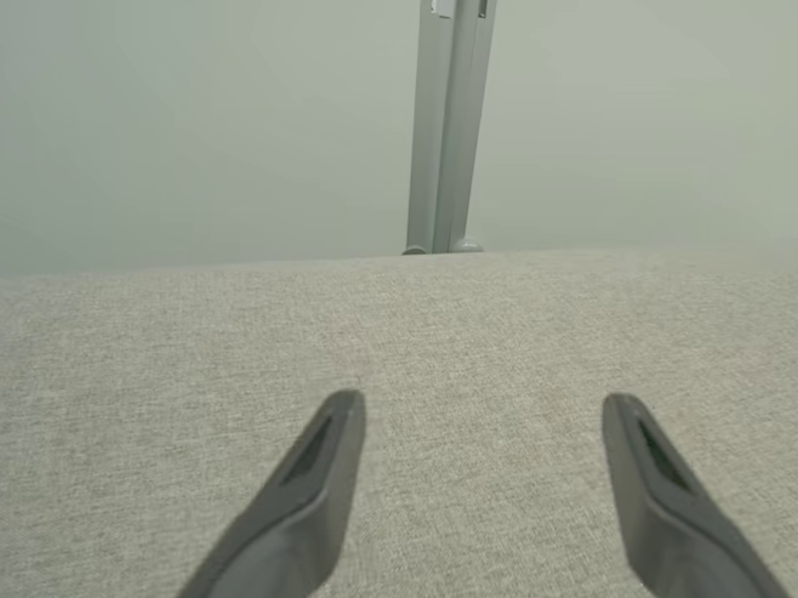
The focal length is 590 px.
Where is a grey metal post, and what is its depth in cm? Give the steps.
Location: (448, 109)
Opposite edges: (415, 105), (480, 110)
Span in the image = √((480 - 415)² + (110 - 105)²) = 65 px
Real span ≈ 7.0 cm
Distance from the camera = focal length × real span / span in the image = 590 × 7.0 / 65 = 63.5 cm
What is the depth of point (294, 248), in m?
0.626
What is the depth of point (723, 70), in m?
0.670
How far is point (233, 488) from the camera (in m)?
0.179
